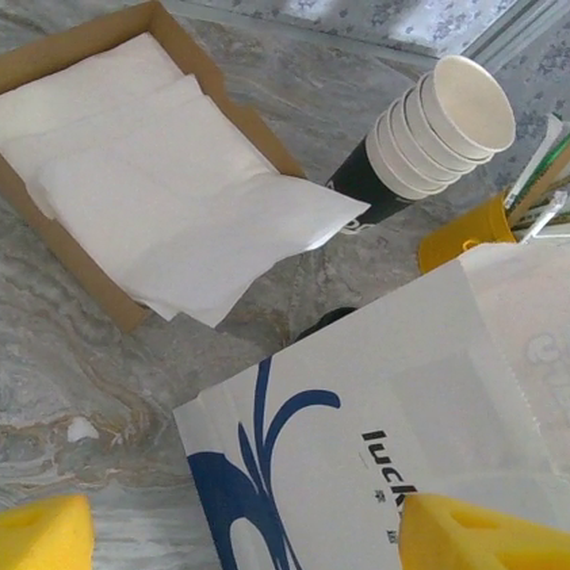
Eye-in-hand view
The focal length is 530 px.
Prompt: Relative to the claw's center line in the wrist camera, how far up or down is the cardboard box located at <44, 57>? Use centimetres.
Response: 8.4 centimeters up

Prompt: Which way should I jog the tool to line it up with the cardboard box located at <44, 57>, left or right?
Response: left

Prompt: distance left right from fingers to the bag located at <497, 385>? Use centimetres.
Response: 7.8 centimeters right

Prompt: I'd like the distance from the camera to the bag. Use centimetres.
Response: 16.3 centimeters

Prompt: how much further does the gripper need to advance to be level with the cardboard box located at <44, 57>
Use centimetres.
Response: 40.2 centimeters

